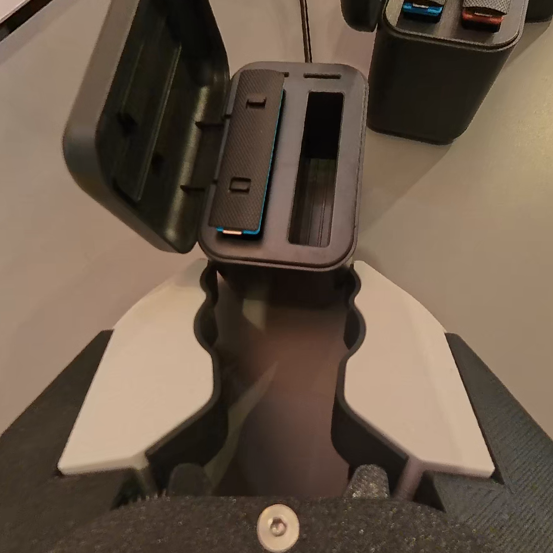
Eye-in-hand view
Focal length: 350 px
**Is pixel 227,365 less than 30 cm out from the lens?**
yes

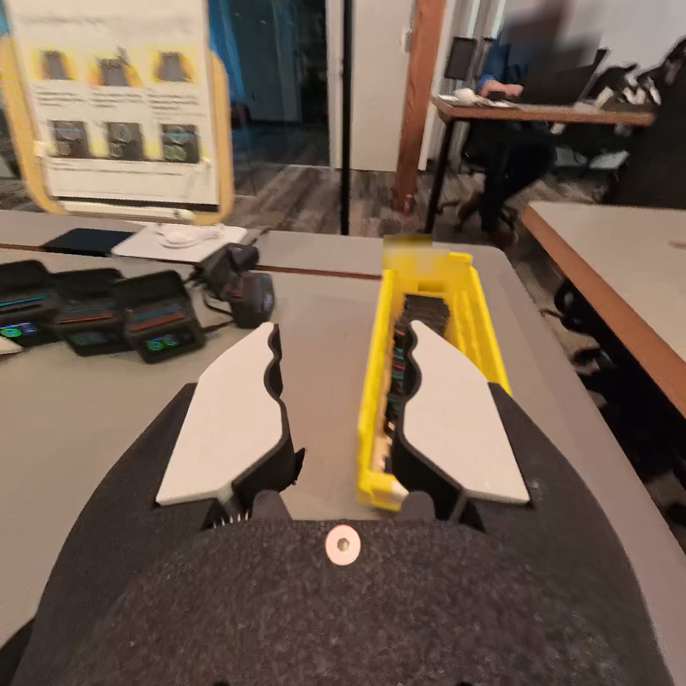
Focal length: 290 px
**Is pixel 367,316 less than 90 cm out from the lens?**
yes

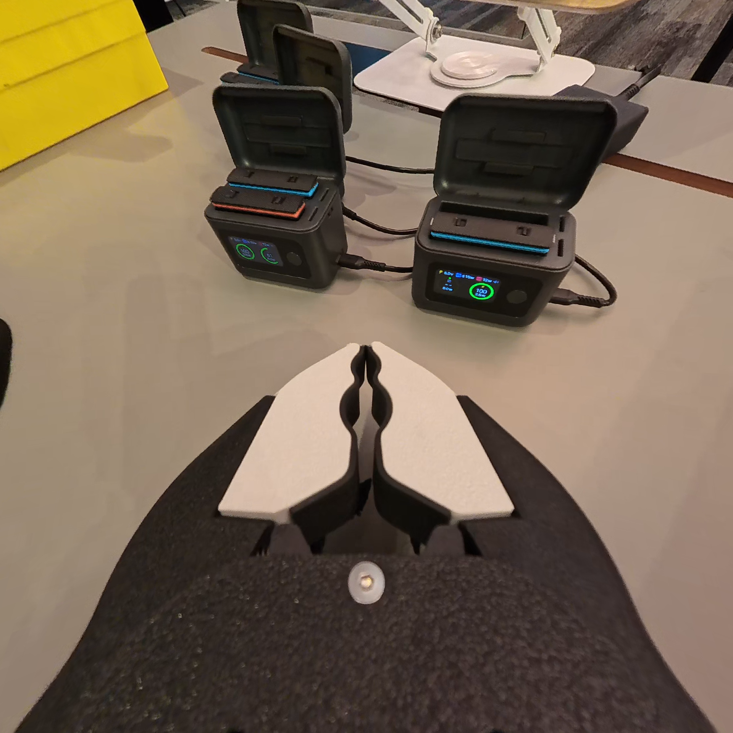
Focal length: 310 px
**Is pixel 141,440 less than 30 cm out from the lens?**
yes

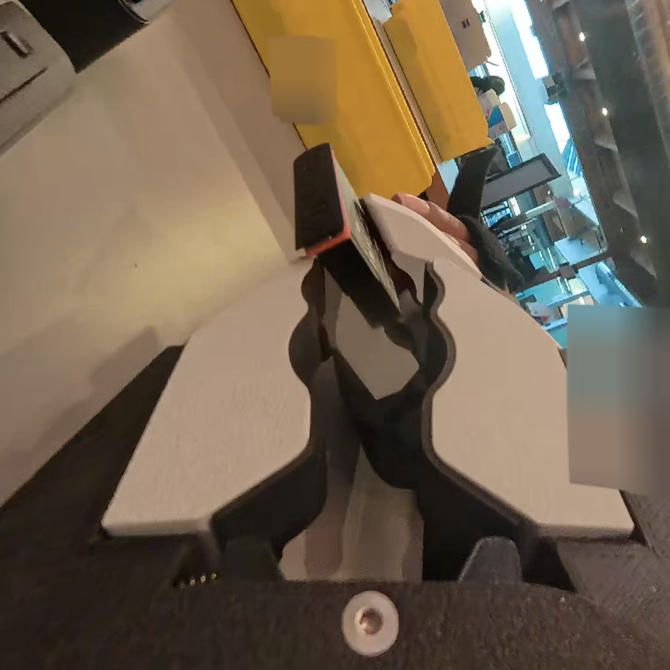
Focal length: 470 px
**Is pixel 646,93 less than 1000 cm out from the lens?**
yes

